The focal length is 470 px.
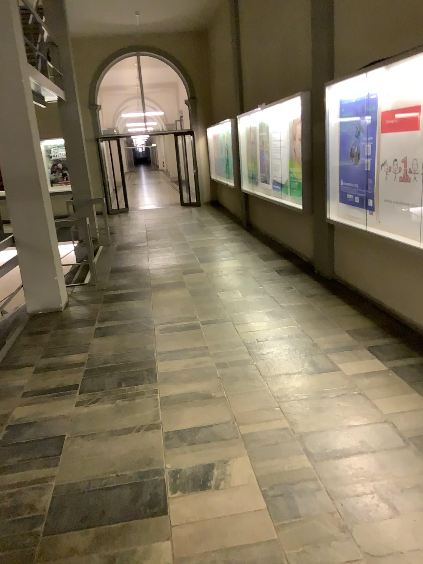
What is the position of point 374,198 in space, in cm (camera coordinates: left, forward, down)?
(-153, 434, -72)

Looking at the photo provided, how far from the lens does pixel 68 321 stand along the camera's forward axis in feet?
15.8

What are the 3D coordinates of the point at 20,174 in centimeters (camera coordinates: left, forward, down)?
(200, 489, -107)

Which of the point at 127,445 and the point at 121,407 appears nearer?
the point at 127,445

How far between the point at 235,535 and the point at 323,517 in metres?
0.40

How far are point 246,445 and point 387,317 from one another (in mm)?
2194

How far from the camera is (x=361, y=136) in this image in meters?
4.43

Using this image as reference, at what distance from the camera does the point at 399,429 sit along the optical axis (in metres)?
2.65

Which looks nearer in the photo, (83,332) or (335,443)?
(335,443)

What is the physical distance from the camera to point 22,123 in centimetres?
484

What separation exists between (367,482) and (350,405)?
703 millimetres

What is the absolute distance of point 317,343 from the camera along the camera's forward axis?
3.87 meters

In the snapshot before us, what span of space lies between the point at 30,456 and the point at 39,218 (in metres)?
2.94

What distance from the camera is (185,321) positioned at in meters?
4.56

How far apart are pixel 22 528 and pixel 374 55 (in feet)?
14.1

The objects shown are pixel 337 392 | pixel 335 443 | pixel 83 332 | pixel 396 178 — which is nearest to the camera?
pixel 335 443

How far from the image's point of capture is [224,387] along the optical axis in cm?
328

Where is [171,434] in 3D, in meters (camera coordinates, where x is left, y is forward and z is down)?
(0.23, 2.79, 0.95)

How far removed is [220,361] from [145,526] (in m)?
1.69

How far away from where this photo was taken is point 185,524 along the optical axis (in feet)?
6.87

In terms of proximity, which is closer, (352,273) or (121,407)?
(121,407)

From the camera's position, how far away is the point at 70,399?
3.29 meters

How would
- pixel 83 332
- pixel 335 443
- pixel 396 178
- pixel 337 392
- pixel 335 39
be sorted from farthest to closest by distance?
pixel 335 39 > pixel 83 332 > pixel 396 178 > pixel 337 392 > pixel 335 443
